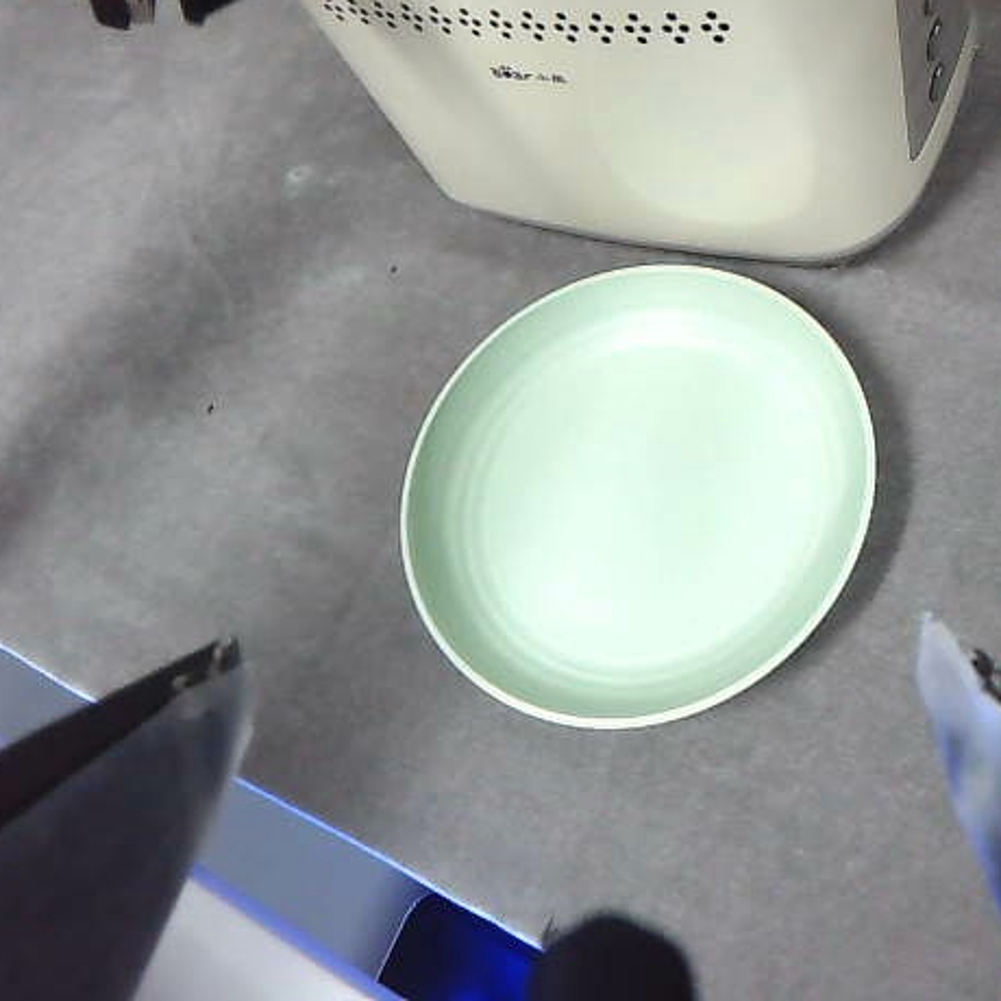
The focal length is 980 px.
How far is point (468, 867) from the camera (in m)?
0.378
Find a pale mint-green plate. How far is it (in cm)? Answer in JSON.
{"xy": [643, 473], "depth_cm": 41.1}
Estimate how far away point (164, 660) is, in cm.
46.3
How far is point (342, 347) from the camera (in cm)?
50.0
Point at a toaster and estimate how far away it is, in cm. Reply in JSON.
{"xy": [747, 107], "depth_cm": 33.2}
